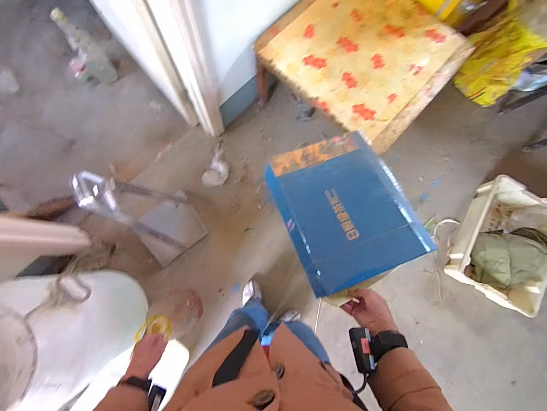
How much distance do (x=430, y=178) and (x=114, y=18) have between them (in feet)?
6.06

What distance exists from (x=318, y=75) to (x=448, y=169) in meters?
0.93

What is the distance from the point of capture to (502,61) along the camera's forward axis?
1283 millimetres

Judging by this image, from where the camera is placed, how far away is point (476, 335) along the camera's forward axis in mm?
1247

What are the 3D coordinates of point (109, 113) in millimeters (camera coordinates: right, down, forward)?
(-1000, -559, 1486)

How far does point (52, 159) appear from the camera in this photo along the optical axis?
4.448 ft

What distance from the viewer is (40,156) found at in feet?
4.44

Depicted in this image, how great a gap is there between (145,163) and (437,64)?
1526 millimetres

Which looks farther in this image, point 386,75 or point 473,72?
point 473,72

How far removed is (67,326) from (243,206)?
0.79m

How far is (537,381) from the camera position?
1231 millimetres

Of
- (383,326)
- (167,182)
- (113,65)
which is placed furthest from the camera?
(113,65)

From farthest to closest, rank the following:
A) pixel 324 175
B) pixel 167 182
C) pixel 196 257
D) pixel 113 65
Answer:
pixel 113 65 > pixel 167 182 > pixel 196 257 > pixel 324 175

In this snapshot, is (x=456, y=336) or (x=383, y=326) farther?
(x=456, y=336)

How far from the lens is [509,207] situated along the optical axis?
1329 mm

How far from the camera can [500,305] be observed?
123.6 centimetres

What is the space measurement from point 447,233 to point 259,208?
1024mm

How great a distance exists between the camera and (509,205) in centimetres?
132.5

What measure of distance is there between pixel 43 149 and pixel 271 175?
1473mm

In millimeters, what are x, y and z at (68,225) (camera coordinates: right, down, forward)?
(-1193, 119, 1430)

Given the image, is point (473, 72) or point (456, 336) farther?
point (473, 72)

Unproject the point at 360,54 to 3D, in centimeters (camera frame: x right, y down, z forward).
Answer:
(36.4, -63.4, 102.0)

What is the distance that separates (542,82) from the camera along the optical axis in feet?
5.01
